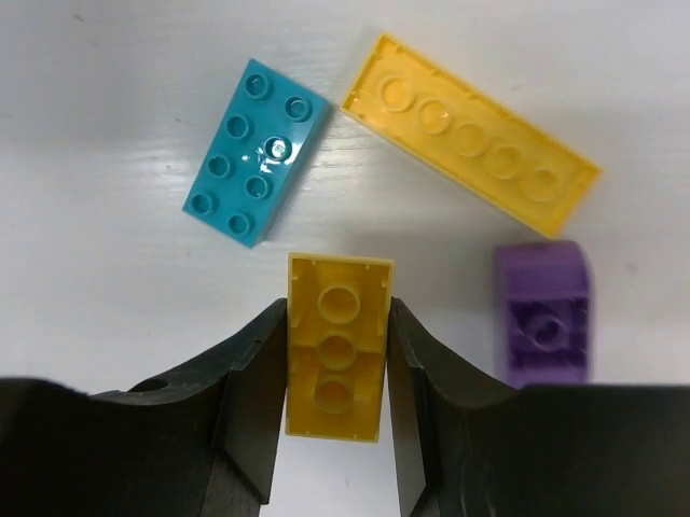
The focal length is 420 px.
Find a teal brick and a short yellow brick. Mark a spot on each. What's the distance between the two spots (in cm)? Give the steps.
Teal brick: at (258, 151), depth ≈ 16.3 cm
Short yellow brick: at (335, 372), depth ≈ 13.5 cm
Difference across the image ≈ 8.3 cm
Depth difference = 16.3 − 13.5 = 2.8 cm
Straight-line distance = √(difference across the image² + depth difference²) = √(8.3² + 2.8²) = 8.8 cm
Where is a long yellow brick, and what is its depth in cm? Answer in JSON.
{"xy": [471, 133], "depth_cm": 16.3}
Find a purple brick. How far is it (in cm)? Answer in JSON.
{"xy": [543, 312], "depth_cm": 16.2}
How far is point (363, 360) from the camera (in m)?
0.134
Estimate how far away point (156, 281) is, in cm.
19.8
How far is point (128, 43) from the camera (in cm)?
17.7
